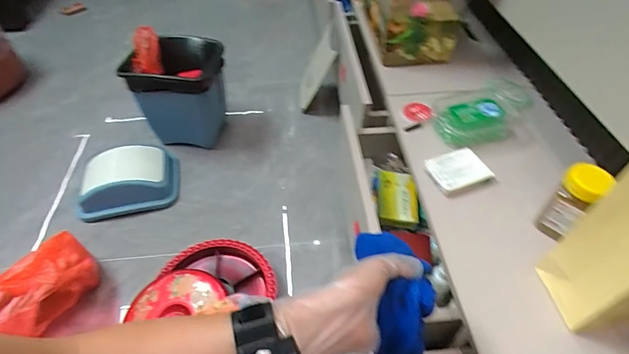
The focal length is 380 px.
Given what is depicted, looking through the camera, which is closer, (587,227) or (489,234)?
(587,227)

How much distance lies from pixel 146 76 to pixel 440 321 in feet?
3.250

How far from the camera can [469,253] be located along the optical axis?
2.180 feet

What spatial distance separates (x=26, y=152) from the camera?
139.3cm

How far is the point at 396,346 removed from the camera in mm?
373

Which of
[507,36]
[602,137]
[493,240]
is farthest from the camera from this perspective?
[507,36]

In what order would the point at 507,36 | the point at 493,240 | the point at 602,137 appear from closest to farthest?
the point at 493,240 → the point at 602,137 → the point at 507,36

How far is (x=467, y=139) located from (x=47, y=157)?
1423 millimetres

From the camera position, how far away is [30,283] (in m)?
0.762

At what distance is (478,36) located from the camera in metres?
0.967

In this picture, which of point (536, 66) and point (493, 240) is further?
point (536, 66)

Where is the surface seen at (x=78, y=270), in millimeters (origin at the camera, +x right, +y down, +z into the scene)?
(-541, 214, 861)

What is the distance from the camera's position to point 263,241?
1022 millimetres

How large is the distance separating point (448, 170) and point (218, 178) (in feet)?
2.422

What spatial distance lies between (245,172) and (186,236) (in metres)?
0.274

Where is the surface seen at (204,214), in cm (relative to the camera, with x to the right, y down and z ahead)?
(-31.9, 11.0, 109.2)

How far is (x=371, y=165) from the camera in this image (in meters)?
0.951

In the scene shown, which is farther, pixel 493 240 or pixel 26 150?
pixel 26 150

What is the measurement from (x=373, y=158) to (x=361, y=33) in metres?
0.555

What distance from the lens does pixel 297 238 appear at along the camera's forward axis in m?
1.027

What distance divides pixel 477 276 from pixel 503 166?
214mm

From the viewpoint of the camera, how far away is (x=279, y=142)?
129.8 centimetres

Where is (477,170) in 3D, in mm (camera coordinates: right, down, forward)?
(293, -11, 674)
